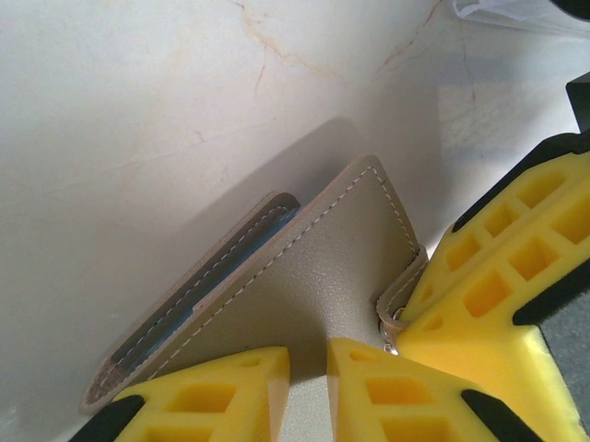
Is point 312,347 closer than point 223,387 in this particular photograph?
No

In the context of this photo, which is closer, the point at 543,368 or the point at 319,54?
the point at 543,368

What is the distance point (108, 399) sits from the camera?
2.80 inches

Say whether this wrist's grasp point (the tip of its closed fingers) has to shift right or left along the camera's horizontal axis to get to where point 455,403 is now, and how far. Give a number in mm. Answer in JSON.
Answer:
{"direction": "right", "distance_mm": 25}

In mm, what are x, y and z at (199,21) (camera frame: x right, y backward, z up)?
(-20, -77, 42)

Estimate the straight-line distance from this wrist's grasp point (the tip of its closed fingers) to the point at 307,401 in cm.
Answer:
1.5

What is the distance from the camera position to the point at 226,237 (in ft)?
0.297

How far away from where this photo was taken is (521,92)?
0.465 feet

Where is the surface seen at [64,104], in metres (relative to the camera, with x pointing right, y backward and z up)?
(-0.044, -0.068, 0.022)

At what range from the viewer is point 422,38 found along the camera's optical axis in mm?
109

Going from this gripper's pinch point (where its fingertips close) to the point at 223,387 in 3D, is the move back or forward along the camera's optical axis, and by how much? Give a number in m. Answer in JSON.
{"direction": "back", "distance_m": 0.024}

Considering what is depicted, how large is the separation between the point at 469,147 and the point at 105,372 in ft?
0.438

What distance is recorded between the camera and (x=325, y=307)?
9.1 cm

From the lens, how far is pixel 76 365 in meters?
0.079

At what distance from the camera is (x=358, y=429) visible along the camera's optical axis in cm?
5.4

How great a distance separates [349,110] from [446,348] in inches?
2.59

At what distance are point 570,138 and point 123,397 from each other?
0.384 feet

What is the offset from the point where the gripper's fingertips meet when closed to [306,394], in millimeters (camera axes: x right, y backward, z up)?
(1, -3, -12)

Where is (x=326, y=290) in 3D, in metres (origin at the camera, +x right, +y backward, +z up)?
(0.008, -0.090, -0.017)

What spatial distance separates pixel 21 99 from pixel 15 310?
41 mm

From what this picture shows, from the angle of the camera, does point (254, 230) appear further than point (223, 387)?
Yes

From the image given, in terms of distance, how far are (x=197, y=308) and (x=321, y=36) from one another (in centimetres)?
7.3

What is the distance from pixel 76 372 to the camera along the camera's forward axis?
3.14 inches

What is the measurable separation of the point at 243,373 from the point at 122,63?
0.216ft

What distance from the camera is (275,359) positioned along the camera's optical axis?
0.256 ft
